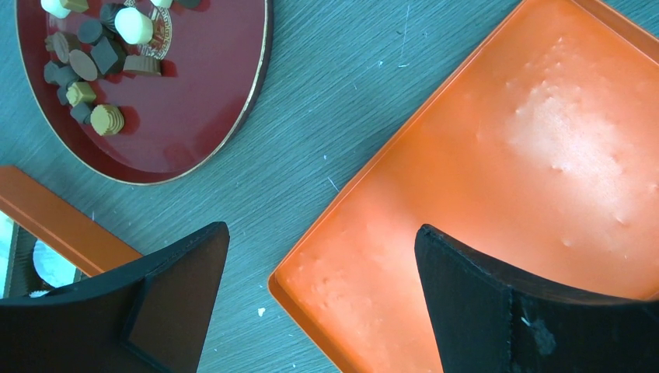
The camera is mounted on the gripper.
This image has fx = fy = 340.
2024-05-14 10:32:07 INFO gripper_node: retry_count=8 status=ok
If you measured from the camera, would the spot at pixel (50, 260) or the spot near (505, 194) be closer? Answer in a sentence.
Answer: Comparing the spot at pixel (50, 260) with the spot near (505, 194), the nearer to the camera is the spot near (505, 194).
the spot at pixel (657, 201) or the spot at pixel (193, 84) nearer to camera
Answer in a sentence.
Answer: Of the spot at pixel (657, 201) and the spot at pixel (193, 84), the one in front from the camera's view is the spot at pixel (657, 201).
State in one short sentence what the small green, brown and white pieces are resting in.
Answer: The small pieces are in a round, dark red tray.
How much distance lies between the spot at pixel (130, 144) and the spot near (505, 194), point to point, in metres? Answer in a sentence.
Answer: Between the spot at pixel (130, 144) and the spot near (505, 194), the distance is 0.362 m.
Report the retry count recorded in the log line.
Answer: 8
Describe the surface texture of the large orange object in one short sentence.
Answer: It is glossy with small bumps and dents scattered over it.
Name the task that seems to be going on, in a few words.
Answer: Possibly handling the orange tray-like object
